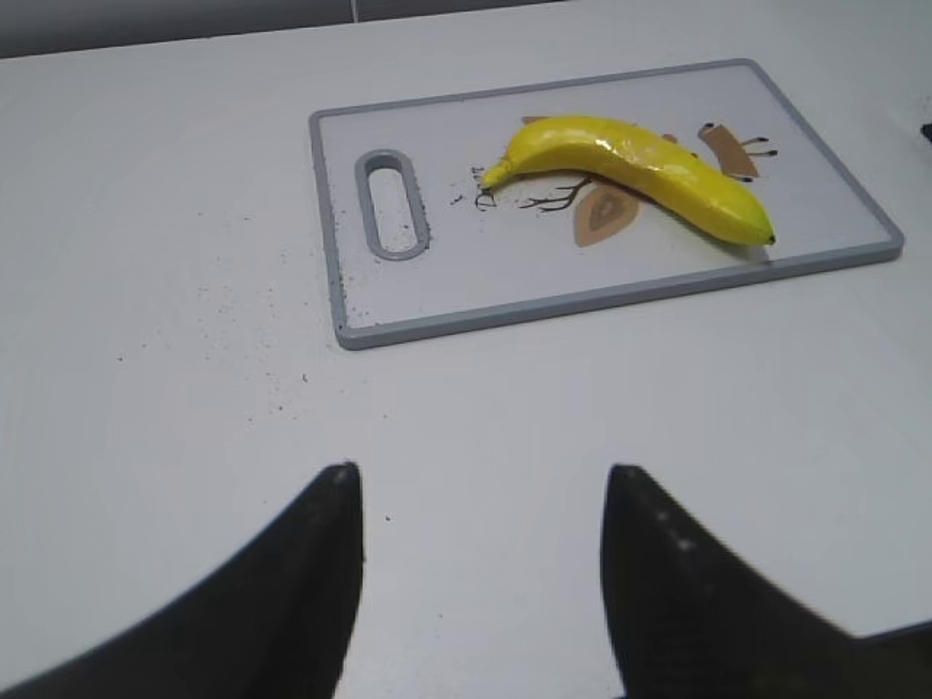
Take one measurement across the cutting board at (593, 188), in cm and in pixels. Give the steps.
Real size ≈ 36.3 cm
Opposite edges: (323, 232), (831, 151)
Size in pixels = sqrt((831 - 323)^2 + (232 - 151)^2) = 514 px
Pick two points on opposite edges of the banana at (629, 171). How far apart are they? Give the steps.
Real size ≈ 16.4 cm
Opposite edges: (509, 145), (758, 200)
Size in pixels = sqrt((758 - 509)^2 + (200 - 145)^2) = 255 px
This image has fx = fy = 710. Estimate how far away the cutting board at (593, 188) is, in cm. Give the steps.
Distance = focal length * real size / size in pixels = 710 * 36.3 / 514 = 50.1 cm
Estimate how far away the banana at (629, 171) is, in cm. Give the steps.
Distance = focal length * real size / size in pixels = 710 * 16.4 / 255 = 45.7 cm
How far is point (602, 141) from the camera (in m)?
0.479
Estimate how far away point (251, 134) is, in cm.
55.6
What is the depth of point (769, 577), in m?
0.332
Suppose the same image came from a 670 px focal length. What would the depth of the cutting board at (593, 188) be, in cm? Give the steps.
Distance = focal length * real size / size in pixels = 670 * 36.3 / 514 = 47.3 cm
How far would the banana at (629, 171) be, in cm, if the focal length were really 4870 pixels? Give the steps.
Distance = focal length * real size / size in pixels = 4870 * 16.4 / 255 = 313.2 cm
